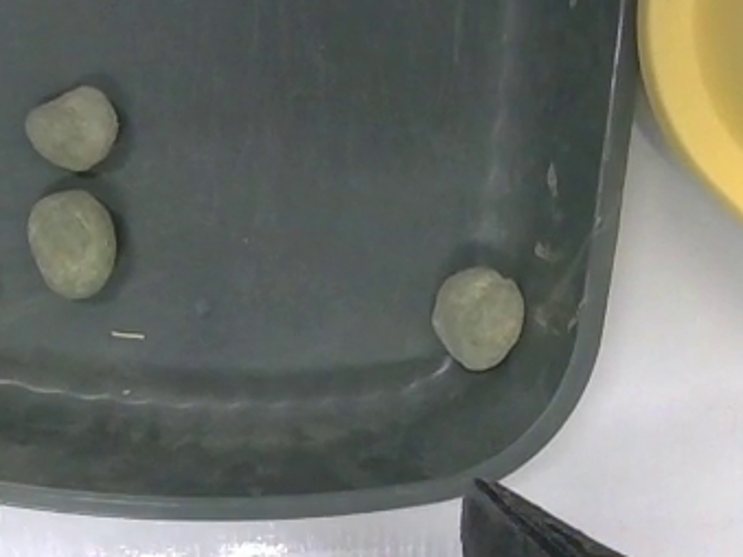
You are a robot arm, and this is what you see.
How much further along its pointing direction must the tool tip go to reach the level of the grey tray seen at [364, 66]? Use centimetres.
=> Around 20.9 cm.
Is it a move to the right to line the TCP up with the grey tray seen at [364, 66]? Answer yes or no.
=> Yes.
